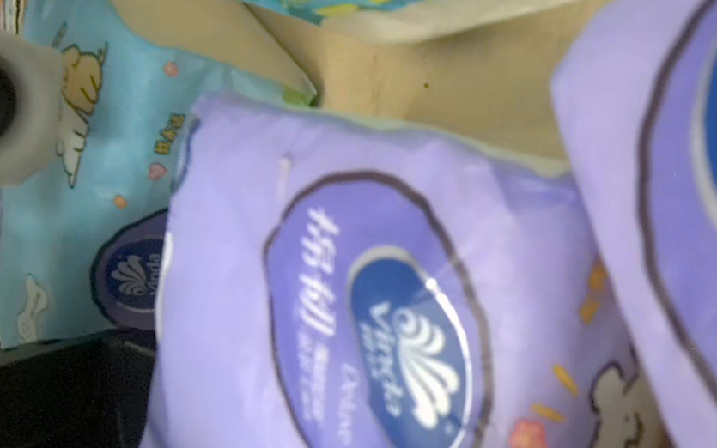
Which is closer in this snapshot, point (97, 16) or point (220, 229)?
point (220, 229)

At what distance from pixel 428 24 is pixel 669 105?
3.83 inches

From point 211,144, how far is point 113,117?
7.4 cm

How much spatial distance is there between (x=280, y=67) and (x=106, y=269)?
0.08 metres

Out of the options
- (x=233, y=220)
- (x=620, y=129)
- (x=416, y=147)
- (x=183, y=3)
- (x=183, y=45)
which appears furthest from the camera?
(x=183, y=3)

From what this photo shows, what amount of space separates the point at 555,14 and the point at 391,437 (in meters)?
0.10

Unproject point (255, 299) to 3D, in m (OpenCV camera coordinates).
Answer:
(-0.016, 0.013, 0.109)

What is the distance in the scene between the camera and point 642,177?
0.06 metres

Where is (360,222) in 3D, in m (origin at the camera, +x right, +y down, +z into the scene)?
(0.001, 0.000, 0.091)

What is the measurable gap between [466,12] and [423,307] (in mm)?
79

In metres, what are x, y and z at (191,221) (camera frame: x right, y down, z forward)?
(-0.029, 0.000, 0.126)

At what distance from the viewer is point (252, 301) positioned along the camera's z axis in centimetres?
11.0

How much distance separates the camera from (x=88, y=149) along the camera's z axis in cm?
19.3

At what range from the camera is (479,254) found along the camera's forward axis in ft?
0.26

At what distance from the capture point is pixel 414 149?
0.09 metres

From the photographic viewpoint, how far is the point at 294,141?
0.348 ft

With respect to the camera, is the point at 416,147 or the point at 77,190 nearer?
the point at 416,147

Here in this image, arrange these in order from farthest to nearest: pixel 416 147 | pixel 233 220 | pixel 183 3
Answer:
pixel 183 3 → pixel 233 220 → pixel 416 147

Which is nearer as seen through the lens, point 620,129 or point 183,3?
point 620,129

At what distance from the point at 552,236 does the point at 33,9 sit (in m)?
0.20

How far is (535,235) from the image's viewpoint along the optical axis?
0.07 m

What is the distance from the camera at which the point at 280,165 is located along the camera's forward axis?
4.21 inches

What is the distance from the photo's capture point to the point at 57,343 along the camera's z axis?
19.2 cm
